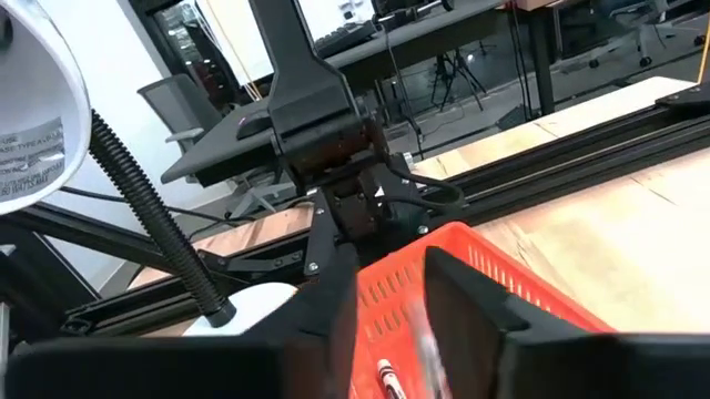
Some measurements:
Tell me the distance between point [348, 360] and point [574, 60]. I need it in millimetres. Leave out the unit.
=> 3807
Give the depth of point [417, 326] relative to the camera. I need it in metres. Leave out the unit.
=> 0.249
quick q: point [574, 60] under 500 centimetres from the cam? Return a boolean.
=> True
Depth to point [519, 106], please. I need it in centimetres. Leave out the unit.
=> 262.6
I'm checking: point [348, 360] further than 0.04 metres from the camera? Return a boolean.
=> True
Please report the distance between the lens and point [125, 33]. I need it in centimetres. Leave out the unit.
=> 276.0
